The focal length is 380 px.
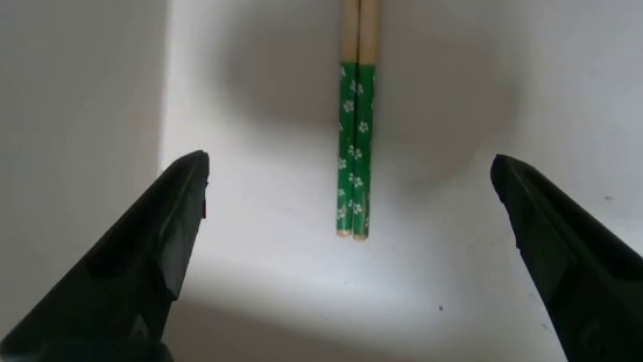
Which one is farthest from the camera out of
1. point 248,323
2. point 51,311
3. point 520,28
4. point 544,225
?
point 248,323

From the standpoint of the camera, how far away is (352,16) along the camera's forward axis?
159 mm

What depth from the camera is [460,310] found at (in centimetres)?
18.3

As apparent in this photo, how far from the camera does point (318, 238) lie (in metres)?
0.190

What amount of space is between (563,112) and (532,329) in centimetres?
10.1

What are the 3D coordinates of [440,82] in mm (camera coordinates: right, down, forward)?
(51, -42, 161)

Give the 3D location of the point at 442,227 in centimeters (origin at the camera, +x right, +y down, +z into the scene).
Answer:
(5.6, 2.2, 17.7)

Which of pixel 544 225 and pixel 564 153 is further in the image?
pixel 564 153

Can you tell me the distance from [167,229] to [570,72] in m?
0.158

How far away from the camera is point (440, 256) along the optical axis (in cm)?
18.0

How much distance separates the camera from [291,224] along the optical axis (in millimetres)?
191

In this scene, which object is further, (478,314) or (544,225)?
(478,314)

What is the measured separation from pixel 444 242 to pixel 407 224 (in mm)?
19

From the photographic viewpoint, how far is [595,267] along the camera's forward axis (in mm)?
78

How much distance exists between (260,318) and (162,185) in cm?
13.0

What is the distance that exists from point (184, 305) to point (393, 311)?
114 millimetres

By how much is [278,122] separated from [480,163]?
0.305 ft

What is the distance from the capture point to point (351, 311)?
19.6 cm

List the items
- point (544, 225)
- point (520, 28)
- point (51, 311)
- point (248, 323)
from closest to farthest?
point (51, 311), point (544, 225), point (520, 28), point (248, 323)

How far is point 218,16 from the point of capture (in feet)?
0.559

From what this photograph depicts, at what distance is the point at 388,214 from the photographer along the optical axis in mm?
181

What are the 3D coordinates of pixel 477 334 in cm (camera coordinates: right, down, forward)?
(7.5, 7.4, 18.4)

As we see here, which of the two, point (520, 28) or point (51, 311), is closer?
point (51, 311)
